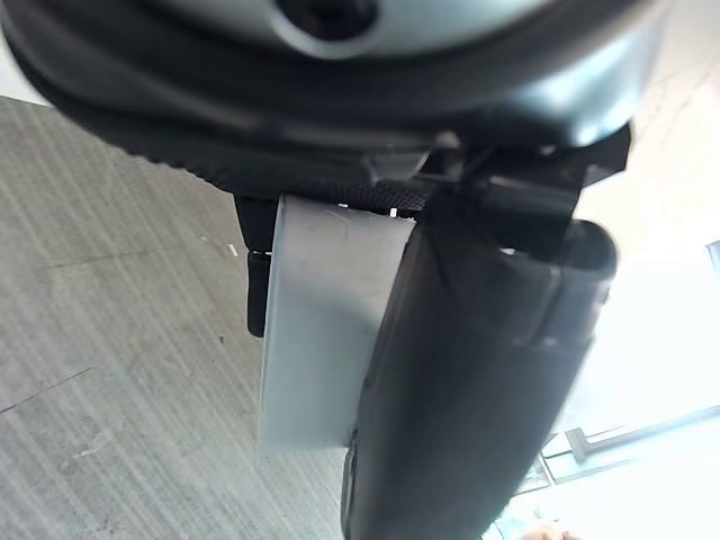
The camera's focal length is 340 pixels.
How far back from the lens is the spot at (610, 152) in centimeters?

5.2

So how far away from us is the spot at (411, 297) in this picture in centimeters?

6.0

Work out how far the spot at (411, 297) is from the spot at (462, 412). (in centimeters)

2.1

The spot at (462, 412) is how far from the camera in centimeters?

5.7

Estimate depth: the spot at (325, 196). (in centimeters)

8.9

